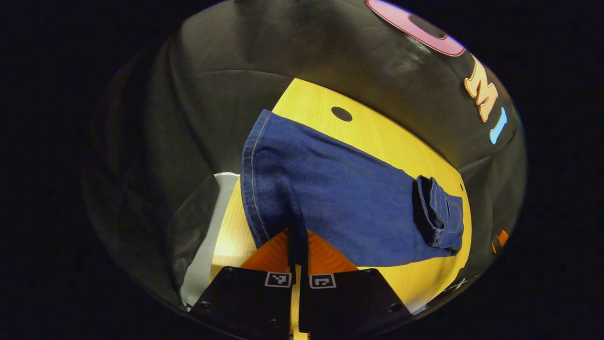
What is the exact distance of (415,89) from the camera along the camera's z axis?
291mm
